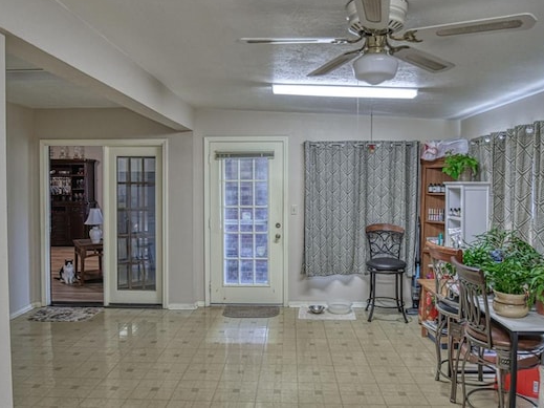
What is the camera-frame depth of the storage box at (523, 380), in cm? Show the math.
Edges: (504, 382), (539, 382)
True size parallel to the image plane ≈ 24.7 cm
Apparent size = 539 − 504 = 35 px
Focal length ≈ 440 px
Depth = focal length × true size ÷ apparent size = 440 × 24.7 ÷ 35 = 310.5 cm
